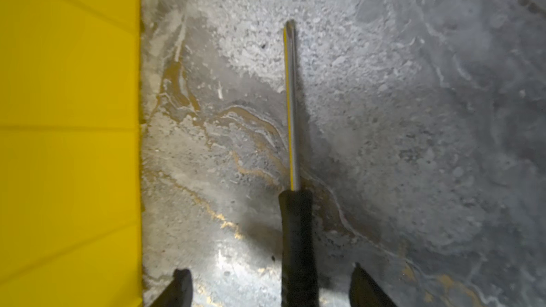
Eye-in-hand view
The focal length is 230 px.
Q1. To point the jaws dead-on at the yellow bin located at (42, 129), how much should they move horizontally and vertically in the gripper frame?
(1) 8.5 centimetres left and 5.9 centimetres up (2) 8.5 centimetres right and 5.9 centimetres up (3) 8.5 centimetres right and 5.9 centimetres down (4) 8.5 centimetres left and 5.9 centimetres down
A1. (1)

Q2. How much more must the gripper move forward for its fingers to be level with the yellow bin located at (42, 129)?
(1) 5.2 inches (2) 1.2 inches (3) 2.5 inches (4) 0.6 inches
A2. (4)

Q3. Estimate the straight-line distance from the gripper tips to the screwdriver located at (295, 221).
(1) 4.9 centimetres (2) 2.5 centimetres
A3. (2)

